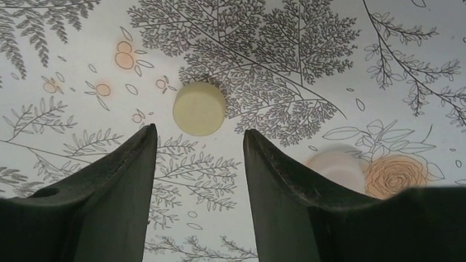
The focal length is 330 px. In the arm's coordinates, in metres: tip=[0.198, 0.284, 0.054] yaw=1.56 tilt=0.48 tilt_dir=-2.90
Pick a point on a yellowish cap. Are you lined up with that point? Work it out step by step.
Yellowish cap: pixel (200, 109)
Spot straight below the gripper: (207, 103)
Error right in the image ≈ -0.004 m
Error up in the image ≈ -0.004 m
Image right, in the arm's axes = (cos(yaw), sin(yaw)) = (cos(1.56), sin(1.56)) = (0.011, 1.000)
Image up, in the arm's axes = (-sin(yaw), cos(yaw)) = (-1.000, 0.011)
Move = error right · image right + error up · image up = -0.004 · (0.011, 1.000) + (-0.004) · (-1.000, 0.011) = (0.004, -0.004) m
New position = tip + move = (0.198, 0.284) + (0.004, -0.004) = (0.202, 0.280) m
Length of the move = √(0.004² + (-0.004)²) = 0.006 m
Lined up (within 0.02 m)? 0.006 < 0.02, so yes
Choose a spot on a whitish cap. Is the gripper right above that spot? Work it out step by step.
Whitish cap: pixel (335, 163)
Spot straight below the gripper: (207, 103)
Error right in the image ≈ 0.076 m
Error up in the image ≈ -0.042 m
Image right, in the arm's axes = (cos(yaw), sin(yaw)) = (cos(1.56), sin(1.56)) = (0.011, 1.000)
Image up, in the arm's axes = (-sin(yaw), cos(yaw)) = (-1.000, 0.011)
Move = error right · image right + error up · image up = 0.076 · (0.011, 1.000) + (-0.042) · (-1.000, 0.011) = (0.043, 0.076) m
New position = tip + move = (0.198, 0.284) + (0.043, 0.076) = (0.241, 0.360) m
Length of the move = √(0.043² + 0.076²) = 0.087 m
Lined up (within 0.02 m)? 0.087 ≥ 0.02, so no
